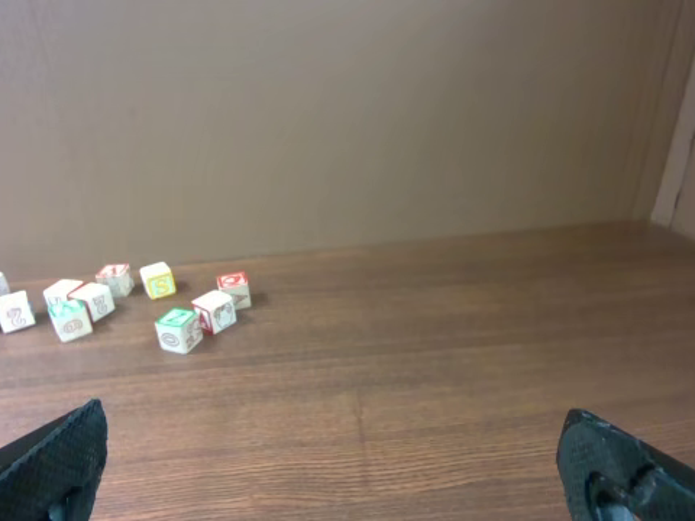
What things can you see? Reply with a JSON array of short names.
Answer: ["letter blocks", "wood-grain surface", "plain wall or panel", "dark gripper fingers"]
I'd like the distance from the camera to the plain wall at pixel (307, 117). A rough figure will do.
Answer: About 0.56 m
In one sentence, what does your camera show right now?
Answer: Small white letter blocks with coloured markings are scattered on the left of a brown wood-grain surface, in front of a plain wall, with my dark gripper fingers at the bottom corners.
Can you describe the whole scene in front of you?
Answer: I see a brown wood-grain surface with a plain greyish-beige wall or panel behind it. A scattering of small white cubes with coloured letters and markings sits on the left, while the rest of the surface is empty. The dark tips of my gripper show at the lower left and lower right corners.
